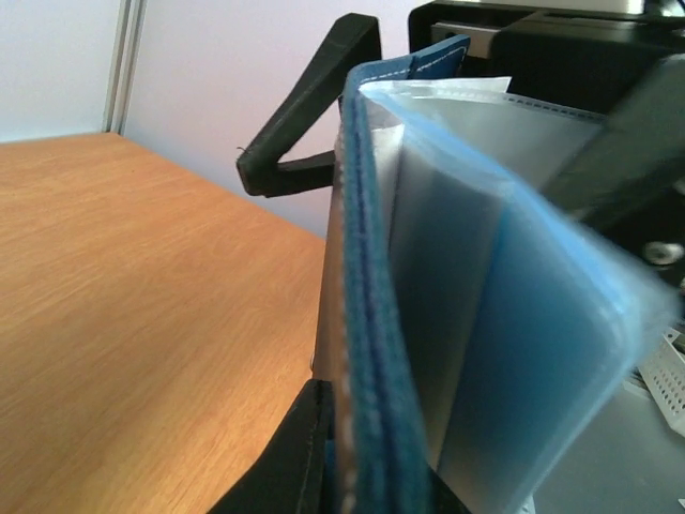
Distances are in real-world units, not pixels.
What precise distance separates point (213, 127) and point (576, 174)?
2.589 ft

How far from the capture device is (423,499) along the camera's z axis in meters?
0.052

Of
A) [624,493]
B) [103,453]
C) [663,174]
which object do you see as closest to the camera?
[663,174]

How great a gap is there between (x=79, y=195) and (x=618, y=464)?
0.804 metres

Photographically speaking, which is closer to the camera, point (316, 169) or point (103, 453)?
point (316, 169)

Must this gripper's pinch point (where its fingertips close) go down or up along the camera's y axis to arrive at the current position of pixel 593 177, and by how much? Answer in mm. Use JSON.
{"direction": "up", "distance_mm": 50}

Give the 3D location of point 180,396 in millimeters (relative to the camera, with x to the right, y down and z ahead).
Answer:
(-142, 128, 374)

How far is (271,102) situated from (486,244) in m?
0.730

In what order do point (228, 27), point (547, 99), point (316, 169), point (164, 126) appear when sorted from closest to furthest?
1. point (547, 99)
2. point (316, 169)
3. point (228, 27)
4. point (164, 126)

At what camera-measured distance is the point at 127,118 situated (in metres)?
0.834

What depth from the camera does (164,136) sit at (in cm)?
82.5

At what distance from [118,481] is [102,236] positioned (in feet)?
1.077

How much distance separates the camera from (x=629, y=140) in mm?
88

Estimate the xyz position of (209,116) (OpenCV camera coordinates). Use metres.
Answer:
(-0.244, -0.259, 0.785)

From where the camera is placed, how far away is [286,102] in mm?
150

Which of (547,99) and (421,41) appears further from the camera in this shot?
(421,41)

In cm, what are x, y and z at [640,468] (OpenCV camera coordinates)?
(39.3, 27.9, 54.1)

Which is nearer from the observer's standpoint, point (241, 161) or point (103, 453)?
point (241, 161)

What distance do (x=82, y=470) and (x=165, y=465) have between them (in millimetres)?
55

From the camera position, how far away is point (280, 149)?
5.88 inches

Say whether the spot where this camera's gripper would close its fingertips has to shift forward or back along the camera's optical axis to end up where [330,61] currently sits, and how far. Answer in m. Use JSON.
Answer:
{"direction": "forward", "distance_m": 0.057}

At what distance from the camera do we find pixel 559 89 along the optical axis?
0.401 feet

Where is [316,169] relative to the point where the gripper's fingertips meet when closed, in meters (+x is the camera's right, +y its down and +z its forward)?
(-0.010, -0.067, 0.069)

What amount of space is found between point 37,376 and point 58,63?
0.573 m

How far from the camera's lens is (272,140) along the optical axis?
0.479 feet

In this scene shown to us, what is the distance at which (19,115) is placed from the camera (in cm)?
65.7

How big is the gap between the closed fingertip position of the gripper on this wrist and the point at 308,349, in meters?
0.411
